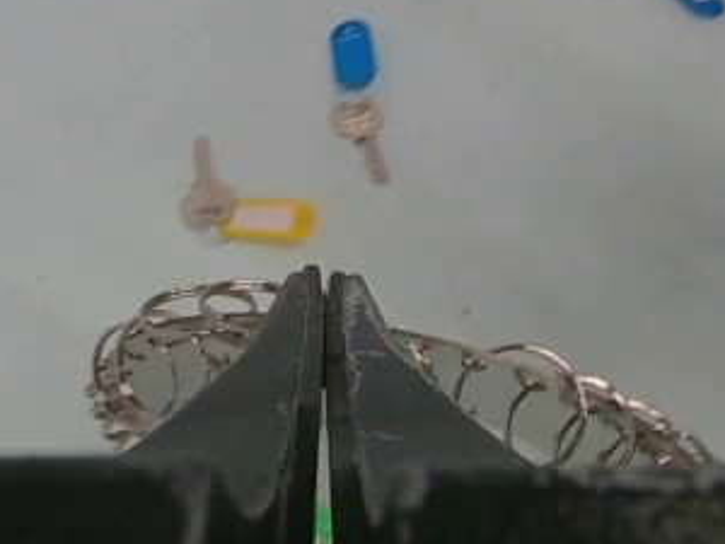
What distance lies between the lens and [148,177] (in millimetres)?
464

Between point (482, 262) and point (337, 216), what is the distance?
72mm

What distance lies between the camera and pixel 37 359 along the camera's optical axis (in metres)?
0.418

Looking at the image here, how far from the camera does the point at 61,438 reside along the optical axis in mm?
401

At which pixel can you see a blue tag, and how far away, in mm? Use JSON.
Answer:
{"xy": [356, 64], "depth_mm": 491}

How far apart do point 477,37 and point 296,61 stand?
10.1 cm

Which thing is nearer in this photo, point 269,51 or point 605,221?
point 605,221

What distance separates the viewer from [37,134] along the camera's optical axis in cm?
47.5

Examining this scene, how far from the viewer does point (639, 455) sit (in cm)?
40.7

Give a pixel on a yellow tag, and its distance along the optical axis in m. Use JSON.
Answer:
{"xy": [252, 218], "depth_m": 0.449}

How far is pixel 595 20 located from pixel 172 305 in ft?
0.920

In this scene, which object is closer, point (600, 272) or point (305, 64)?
point (600, 272)

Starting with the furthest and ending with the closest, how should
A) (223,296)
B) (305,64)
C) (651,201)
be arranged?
1. (305,64)
2. (651,201)
3. (223,296)

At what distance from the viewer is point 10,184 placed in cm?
46.0

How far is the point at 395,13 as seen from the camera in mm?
520

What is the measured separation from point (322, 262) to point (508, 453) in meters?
0.361

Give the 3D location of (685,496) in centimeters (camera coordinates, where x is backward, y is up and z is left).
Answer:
(-3.6, -0.8, -1.2)

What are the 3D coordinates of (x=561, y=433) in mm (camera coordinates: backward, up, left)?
(-406, -67, -83)

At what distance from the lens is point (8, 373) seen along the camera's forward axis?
1.359 ft
